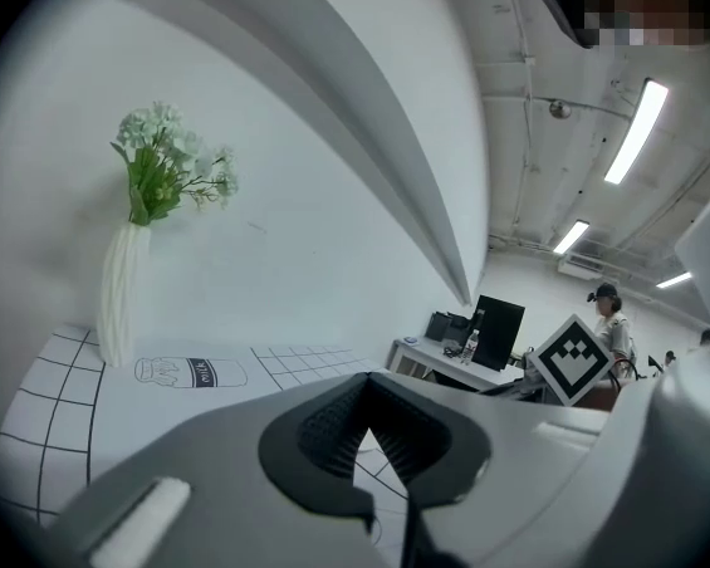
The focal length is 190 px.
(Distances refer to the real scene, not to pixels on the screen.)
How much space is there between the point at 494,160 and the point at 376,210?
2.527 metres

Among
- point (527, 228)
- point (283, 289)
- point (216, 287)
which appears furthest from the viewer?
point (527, 228)

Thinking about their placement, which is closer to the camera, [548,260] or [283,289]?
[283,289]

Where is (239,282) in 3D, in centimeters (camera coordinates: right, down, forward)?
(-25.6, -0.4, 39.0)

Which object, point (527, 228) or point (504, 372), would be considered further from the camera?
point (527, 228)

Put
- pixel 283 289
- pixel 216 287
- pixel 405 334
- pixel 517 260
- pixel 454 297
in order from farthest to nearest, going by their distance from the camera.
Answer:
pixel 517 260 > pixel 454 297 > pixel 405 334 > pixel 283 289 > pixel 216 287

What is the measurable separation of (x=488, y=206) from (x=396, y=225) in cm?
263.6

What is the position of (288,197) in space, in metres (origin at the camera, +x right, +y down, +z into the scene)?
(-0.161, -0.205, 0.423)

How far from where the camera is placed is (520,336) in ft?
10.930

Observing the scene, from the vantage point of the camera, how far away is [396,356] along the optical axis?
3.790 feet

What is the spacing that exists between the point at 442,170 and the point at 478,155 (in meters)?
1.067

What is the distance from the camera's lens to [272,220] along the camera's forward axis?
1.349ft

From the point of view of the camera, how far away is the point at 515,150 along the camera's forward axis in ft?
5.089

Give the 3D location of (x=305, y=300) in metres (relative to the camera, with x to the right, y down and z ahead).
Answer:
(-0.144, 0.050, 0.550)

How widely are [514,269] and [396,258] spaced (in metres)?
4.588

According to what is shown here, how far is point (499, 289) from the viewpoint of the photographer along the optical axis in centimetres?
381.2

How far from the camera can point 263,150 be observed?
13.41 inches

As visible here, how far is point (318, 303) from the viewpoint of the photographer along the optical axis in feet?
1.930

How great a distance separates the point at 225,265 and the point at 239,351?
0.644 feet

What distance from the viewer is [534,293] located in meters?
3.329

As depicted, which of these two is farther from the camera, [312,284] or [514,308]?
[514,308]

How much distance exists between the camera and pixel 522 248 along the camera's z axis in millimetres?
3435

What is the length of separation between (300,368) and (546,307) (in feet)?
17.232
